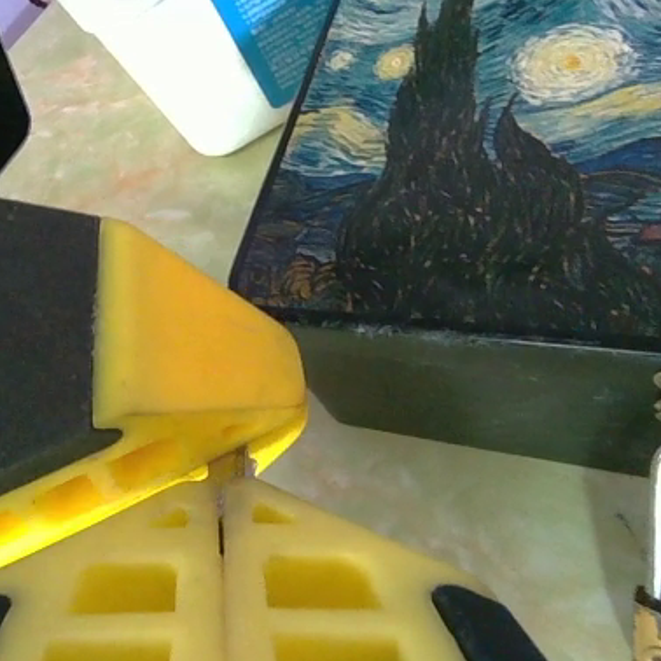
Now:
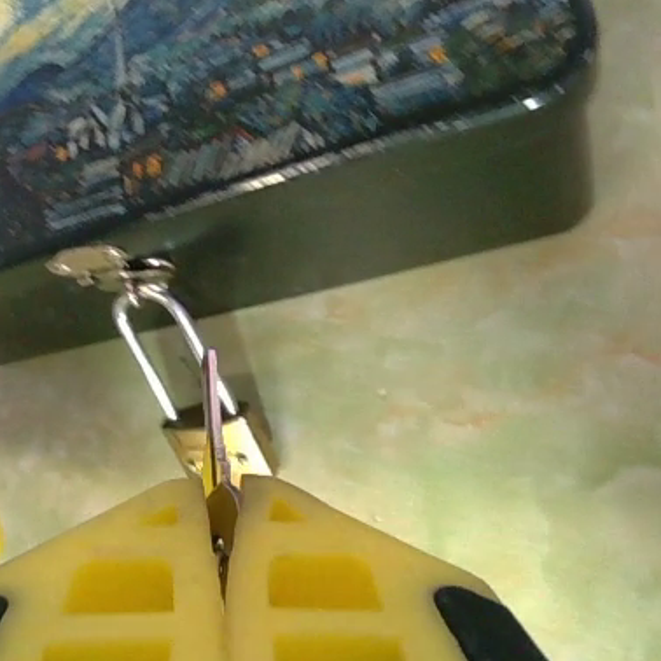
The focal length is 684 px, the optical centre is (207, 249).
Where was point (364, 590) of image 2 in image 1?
on the gripper
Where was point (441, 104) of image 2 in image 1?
out of view
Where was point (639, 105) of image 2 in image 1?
out of view
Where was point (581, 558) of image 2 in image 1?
out of view
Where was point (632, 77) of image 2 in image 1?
out of view
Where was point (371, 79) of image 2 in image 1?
out of view
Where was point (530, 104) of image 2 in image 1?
out of view
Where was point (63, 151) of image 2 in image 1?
out of view
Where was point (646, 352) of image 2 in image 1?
out of view
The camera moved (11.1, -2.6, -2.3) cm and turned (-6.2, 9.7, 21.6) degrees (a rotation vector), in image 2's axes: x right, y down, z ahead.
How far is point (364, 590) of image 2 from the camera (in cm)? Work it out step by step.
In image 1: it moves with the camera, so can't triangulate
Depth ≈ 6.9 cm
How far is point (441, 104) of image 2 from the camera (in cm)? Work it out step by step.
In image 1: out of view, so can't triangulate
Depth ≈ 13.1 cm
